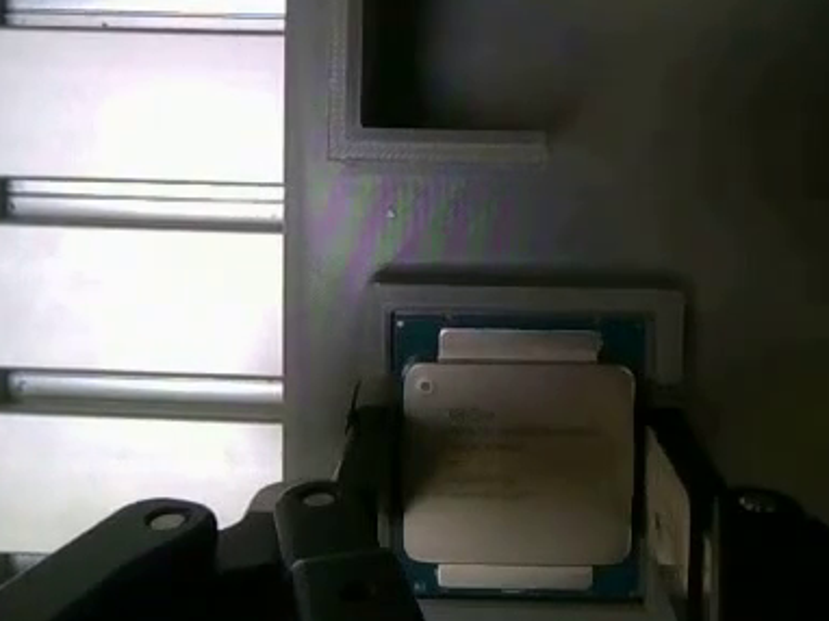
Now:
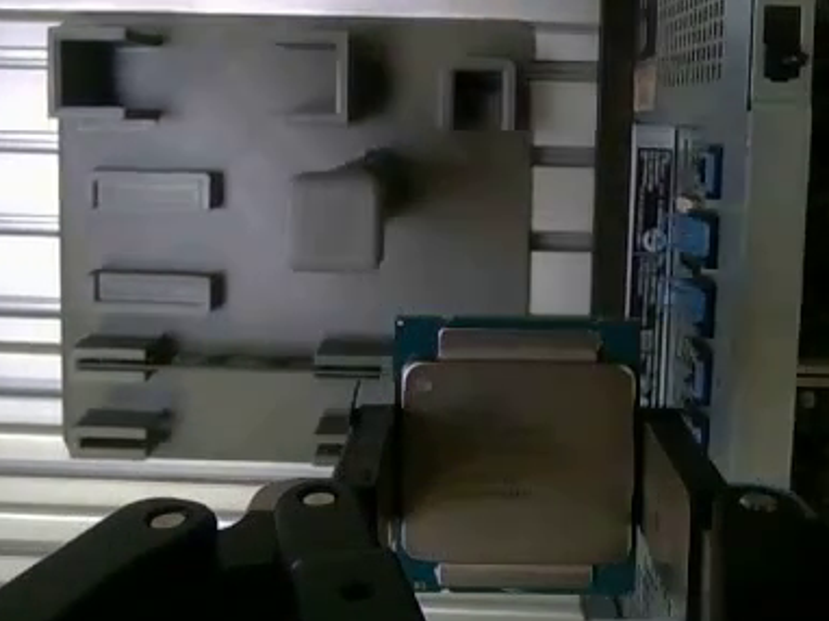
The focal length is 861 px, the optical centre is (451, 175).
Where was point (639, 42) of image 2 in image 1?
out of view
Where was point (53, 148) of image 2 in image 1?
[258, 220]
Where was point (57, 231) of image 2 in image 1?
[265, 408]
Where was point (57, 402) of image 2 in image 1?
out of view
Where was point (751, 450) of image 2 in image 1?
out of view
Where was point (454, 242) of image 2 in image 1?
out of view
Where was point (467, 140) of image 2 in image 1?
out of view
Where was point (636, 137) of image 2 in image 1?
out of view
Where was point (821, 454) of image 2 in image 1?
out of view
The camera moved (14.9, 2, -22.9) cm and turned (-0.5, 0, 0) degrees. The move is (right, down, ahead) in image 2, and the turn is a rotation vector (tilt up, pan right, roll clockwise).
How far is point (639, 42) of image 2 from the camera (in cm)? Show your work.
Match in image 1: out of view, so can't triangulate
Estimated depth ≈ 37.1 cm
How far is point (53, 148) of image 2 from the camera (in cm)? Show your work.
Match in image 1: (258, 220)
Lens distortion: small
With the camera's turn undone = (258, 220) rotated by (0.5, 0, 0) degrees = (258, 212)
Shift in x = 258 - 53 = 205 px
Pixels from centre = 258 - 451 = -193 px
Depth = (focal length * move right - pixels from centre * move ahead) / shift = (861 * 14.9 - (-193) * (-22.9)) / 205 = (12828.9 - 4419.7) / 205 = 8409.2 / 205 = 41.0 cm
